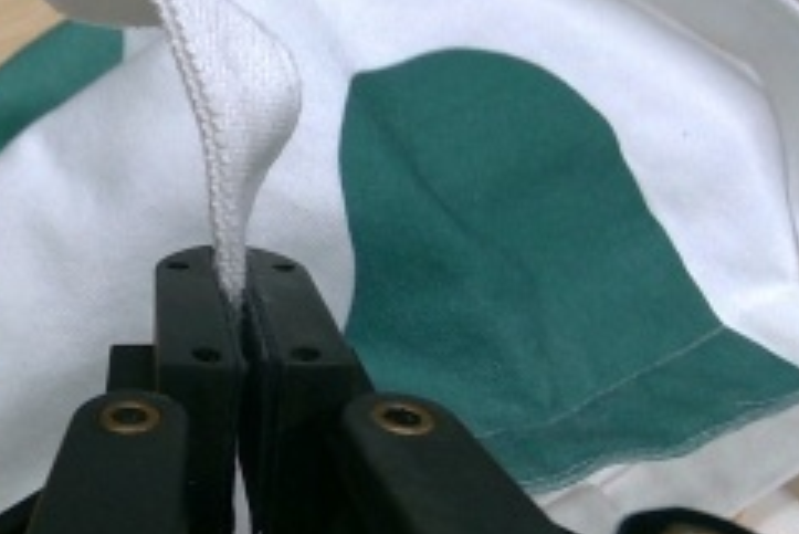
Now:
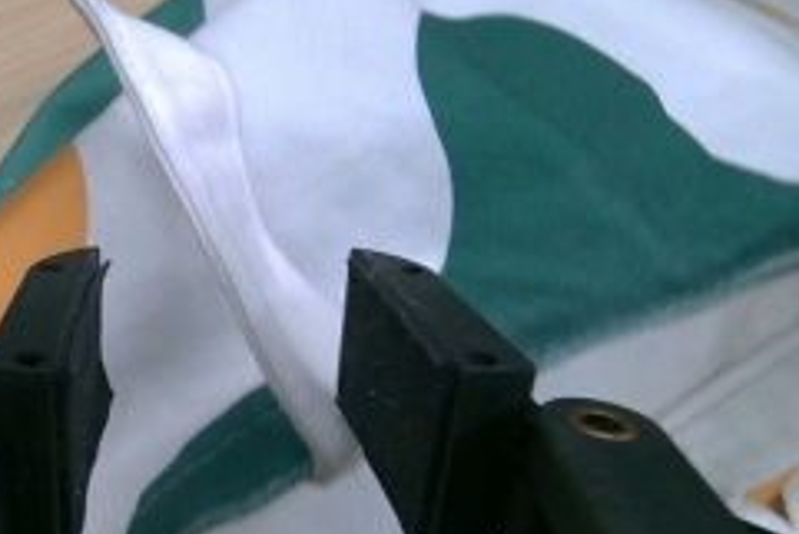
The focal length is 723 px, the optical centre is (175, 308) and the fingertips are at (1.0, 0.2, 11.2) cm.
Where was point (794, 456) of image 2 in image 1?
[733, 504]
